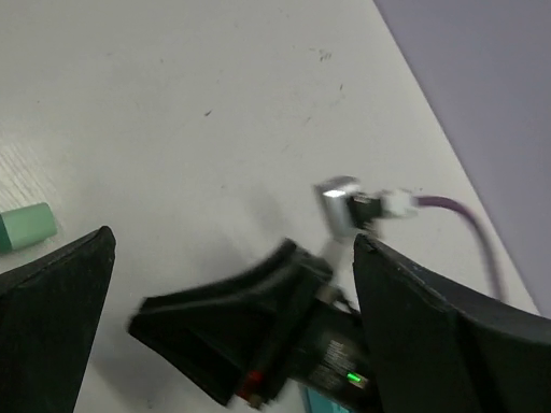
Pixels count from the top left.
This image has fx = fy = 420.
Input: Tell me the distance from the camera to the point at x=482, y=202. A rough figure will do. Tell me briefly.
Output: 0.77m or so.
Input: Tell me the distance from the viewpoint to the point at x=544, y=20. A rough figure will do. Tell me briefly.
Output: Around 0.55m.
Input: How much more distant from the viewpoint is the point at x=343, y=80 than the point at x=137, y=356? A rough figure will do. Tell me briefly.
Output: by 0.22m
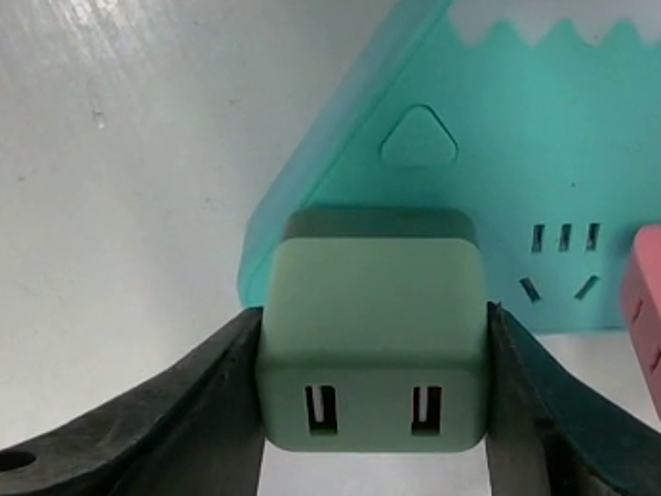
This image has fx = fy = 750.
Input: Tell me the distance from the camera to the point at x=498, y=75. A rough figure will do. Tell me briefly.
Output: 0.15m or so.
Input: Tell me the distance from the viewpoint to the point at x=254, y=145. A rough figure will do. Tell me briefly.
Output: Around 0.20m.
